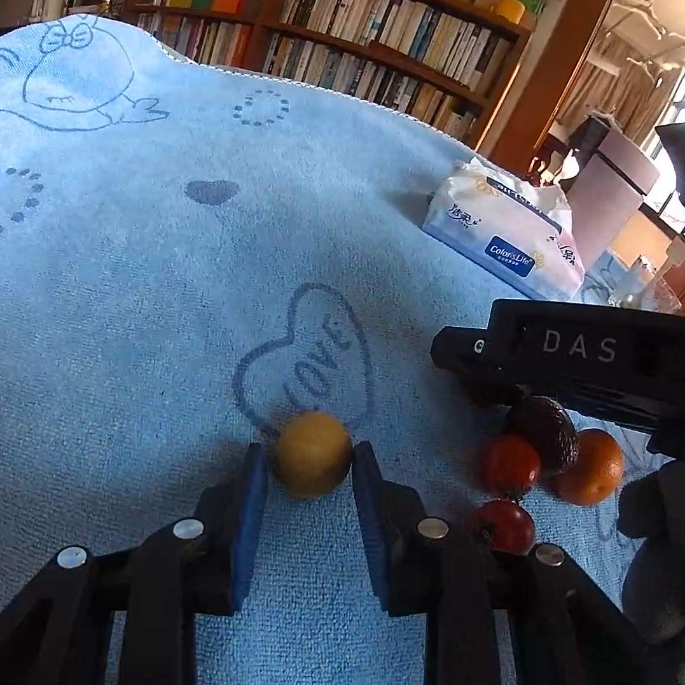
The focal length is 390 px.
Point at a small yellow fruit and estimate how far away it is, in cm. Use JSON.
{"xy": [313, 450], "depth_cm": 11.2}
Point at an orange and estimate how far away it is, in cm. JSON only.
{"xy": [592, 479], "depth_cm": 13.5}
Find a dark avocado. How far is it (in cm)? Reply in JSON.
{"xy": [539, 422], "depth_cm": 14.1}
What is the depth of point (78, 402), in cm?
11.5
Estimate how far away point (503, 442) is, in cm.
14.5
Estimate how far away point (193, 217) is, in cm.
18.8
